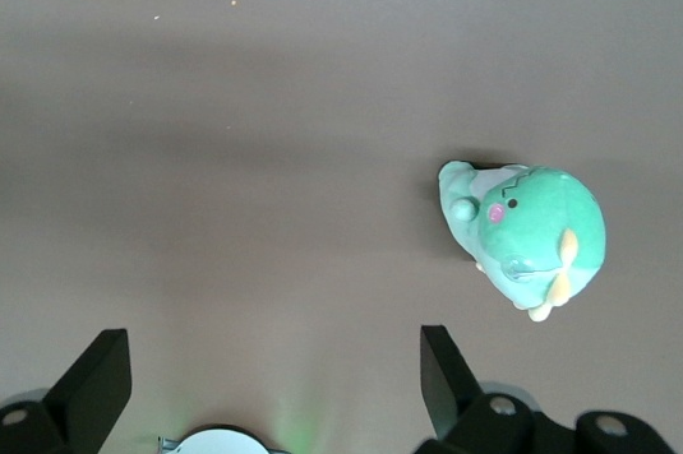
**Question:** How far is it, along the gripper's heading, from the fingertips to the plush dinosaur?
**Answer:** approx. 23.2cm

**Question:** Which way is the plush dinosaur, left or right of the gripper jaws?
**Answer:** right

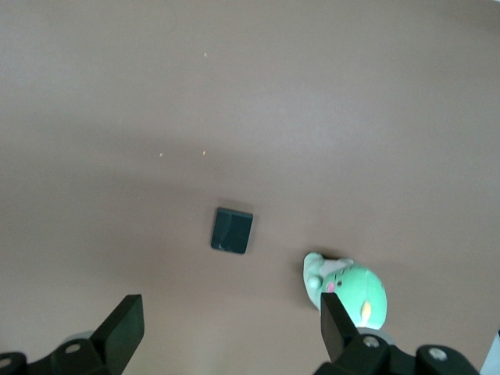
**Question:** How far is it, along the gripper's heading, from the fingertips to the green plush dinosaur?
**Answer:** approx. 27.2cm

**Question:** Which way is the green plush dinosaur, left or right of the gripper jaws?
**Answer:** right

